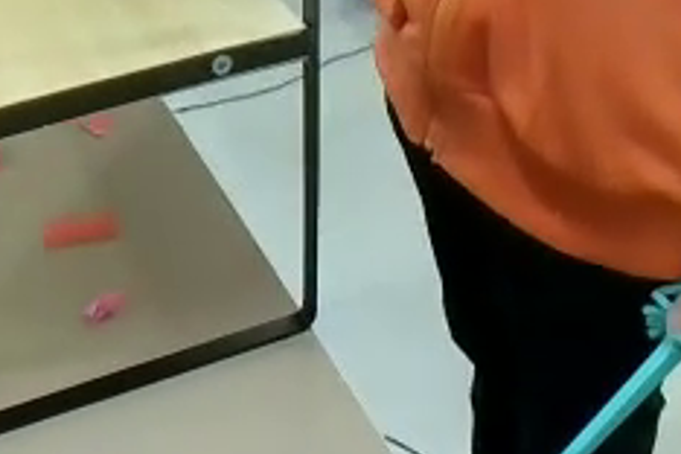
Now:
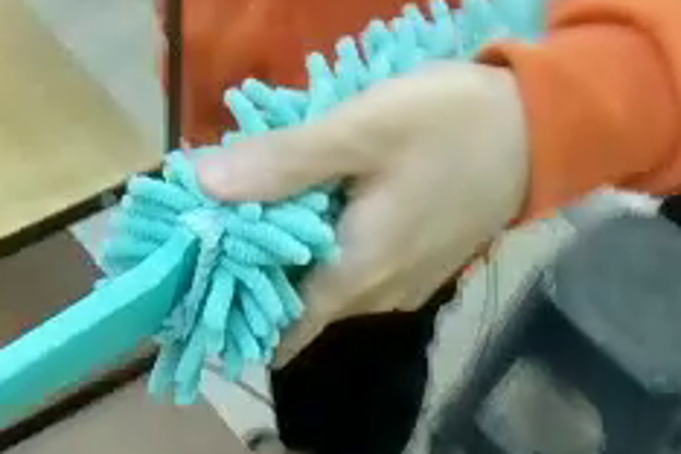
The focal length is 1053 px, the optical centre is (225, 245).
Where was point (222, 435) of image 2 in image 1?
[353, 419]
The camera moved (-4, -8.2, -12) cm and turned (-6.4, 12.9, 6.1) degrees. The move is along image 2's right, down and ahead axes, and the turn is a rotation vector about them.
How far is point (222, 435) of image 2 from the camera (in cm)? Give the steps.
Match in image 1: (353, 419)
Lens distortion: small
Corrected for the turn = (353, 419) rotated by (6.4, -12.9, -6.1) degrees = (126, 297)
Shift in y = 297 - 435 = -138 px
Pixels from centre = 297 - 245 = 52 px
Depth = (focal length * move down - pixels from centre * move ahead) / shift = (1053 * (-8.2) - 52 * (-12)) / (-138) = (-8634.6 - (-624)) / (-138) = -8010.6 / (-138) = 58.0 cm
